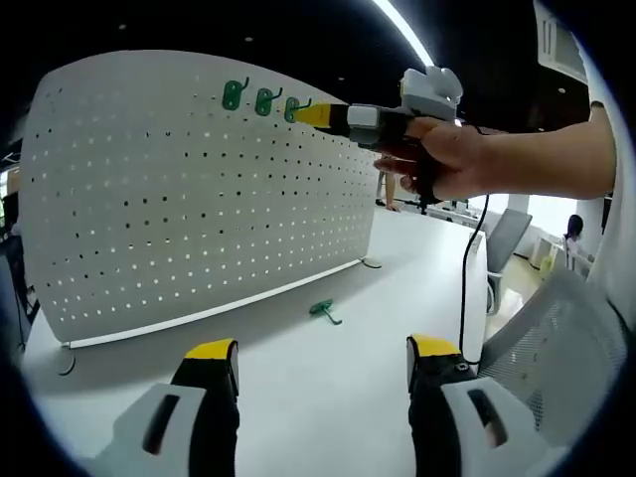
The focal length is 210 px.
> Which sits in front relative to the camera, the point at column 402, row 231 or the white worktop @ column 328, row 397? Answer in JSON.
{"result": "white worktop @ column 328, row 397"}
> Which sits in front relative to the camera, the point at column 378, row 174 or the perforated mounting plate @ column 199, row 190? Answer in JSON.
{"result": "perforated mounting plate @ column 199, row 190"}
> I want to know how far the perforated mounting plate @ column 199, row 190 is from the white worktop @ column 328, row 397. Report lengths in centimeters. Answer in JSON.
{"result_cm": 28.4}
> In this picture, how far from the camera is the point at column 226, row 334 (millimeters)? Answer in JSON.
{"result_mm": 253}
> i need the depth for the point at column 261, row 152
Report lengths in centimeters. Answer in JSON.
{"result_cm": 27.3}
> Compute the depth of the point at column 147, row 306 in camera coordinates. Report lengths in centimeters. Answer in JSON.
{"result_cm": 20.2}
